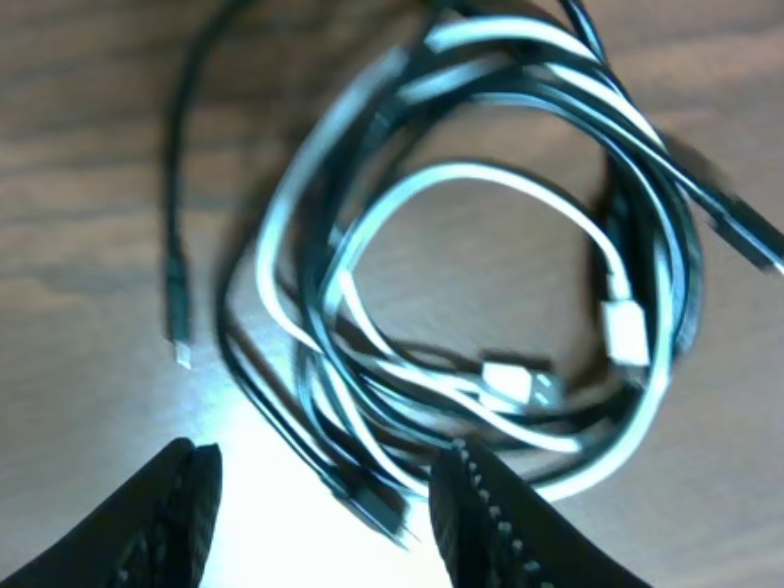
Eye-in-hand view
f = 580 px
Laterally, the coil located at (x=466, y=251) lies away from the gripper tips by 43mm right.
Lining my fingers up with the black plug located at (x=763, y=244) takes a sideways move of 129mm right.
Along the gripper's pointing direction, the black plug located at (x=763, y=244) lies ahead of the fingertips by 84mm.
The scene depth at the coil located at (x=466, y=251) is 178mm.
